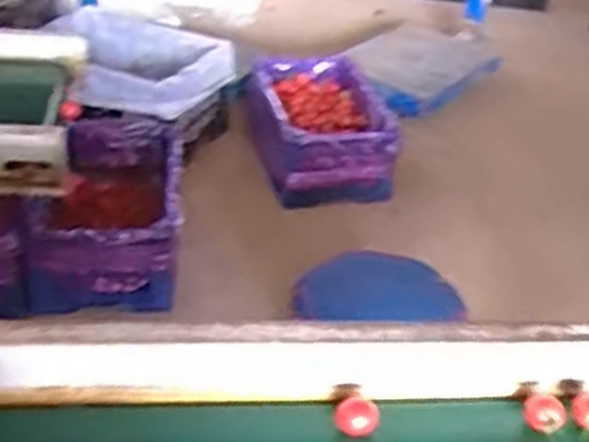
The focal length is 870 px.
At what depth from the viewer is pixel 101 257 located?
1484mm

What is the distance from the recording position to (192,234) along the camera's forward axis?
1.902 m

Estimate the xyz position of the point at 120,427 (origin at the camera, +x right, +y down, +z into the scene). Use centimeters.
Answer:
(-13.2, 15.5, 68.7)

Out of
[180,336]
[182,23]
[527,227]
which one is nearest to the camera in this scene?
[180,336]

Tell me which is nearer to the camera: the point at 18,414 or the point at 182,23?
the point at 18,414

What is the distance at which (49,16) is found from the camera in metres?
2.062

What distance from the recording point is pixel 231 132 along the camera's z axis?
6.487ft

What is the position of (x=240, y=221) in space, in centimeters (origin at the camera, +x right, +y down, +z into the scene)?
(-11.6, -0.2, 189.3)

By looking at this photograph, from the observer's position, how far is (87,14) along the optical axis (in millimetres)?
2125

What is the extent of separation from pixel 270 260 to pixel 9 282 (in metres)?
0.593

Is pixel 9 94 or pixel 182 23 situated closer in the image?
pixel 9 94

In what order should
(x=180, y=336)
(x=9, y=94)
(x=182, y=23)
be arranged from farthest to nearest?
(x=182, y=23) → (x=9, y=94) → (x=180, y=336)

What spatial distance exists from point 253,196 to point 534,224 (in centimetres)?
61.2

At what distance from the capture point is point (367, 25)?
281.3 cm

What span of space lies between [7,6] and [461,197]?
1.113 m

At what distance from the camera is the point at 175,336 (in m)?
0.677

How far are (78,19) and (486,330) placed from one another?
65.55 inches

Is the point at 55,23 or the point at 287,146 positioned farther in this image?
the point at 55,23

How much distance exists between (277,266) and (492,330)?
3.961ft

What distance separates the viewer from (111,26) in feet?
6.963

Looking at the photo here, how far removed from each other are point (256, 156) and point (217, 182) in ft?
0.345

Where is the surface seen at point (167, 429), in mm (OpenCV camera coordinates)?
(-96, 157, 691)

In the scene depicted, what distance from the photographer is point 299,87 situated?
202.7 cm
